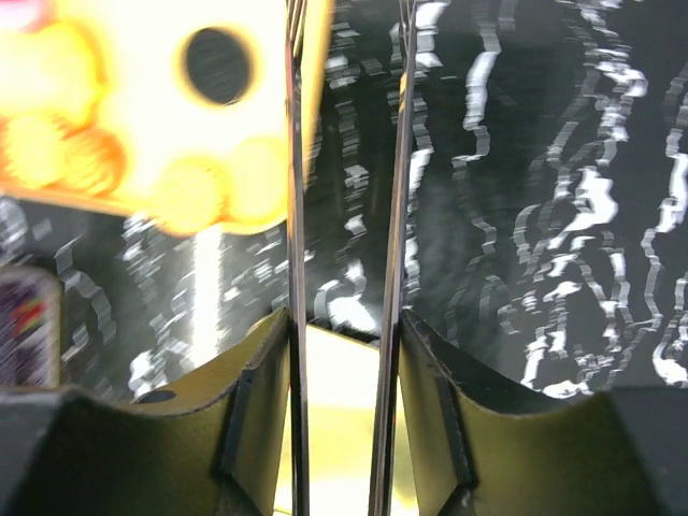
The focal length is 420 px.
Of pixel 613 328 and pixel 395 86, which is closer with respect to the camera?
pixel 395 86

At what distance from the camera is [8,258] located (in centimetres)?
30.1

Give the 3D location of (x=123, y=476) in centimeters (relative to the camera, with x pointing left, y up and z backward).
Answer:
(2.4, -2.3, -4.4)

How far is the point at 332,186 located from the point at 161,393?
22.6 centimetres

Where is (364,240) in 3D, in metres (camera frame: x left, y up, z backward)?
(-0.012, 0.016, -0.295)

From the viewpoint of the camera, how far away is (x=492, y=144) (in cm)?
27.9

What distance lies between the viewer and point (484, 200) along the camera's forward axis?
0.939 ft

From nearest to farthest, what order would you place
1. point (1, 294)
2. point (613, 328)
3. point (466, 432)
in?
1. point (466, 432)
2. point (1, 294)
3. point (613, 328)

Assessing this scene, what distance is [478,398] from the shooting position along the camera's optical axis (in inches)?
2.79

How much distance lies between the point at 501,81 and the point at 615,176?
101mm

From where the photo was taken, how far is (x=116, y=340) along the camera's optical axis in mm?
316

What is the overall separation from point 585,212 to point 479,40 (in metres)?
0.134

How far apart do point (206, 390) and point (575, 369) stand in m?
0.307

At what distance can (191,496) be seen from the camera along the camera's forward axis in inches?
2.36

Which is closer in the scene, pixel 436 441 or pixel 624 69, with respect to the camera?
pixel 436 441

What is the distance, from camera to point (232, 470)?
2.76 inches

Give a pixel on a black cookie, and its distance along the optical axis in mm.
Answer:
[215,65], 269 mm

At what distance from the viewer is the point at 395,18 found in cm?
26.5
